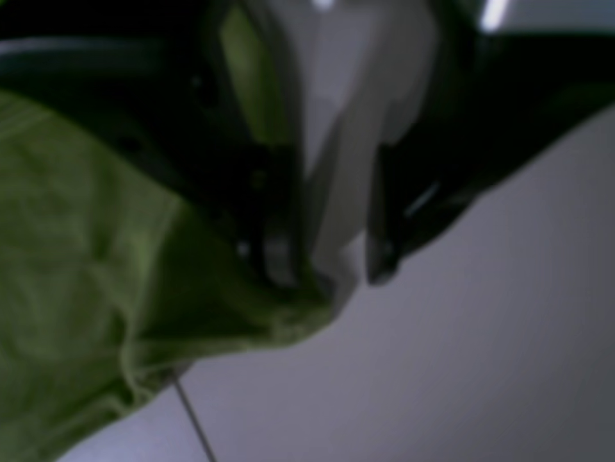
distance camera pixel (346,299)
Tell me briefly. 12.8 cm, roughly.
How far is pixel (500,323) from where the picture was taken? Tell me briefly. The depth is 11.7 cm.
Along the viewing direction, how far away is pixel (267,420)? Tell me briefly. That's 13.1 cm.
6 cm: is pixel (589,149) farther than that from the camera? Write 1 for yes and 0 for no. 1
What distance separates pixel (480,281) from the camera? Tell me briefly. Around 11.9 cm.
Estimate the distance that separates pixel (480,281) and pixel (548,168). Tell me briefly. I get 4.8 cm.
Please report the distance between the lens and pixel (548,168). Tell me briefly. Roughly 11.8 cm.
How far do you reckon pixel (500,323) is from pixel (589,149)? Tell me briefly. About 7.0 cm, straight-line.
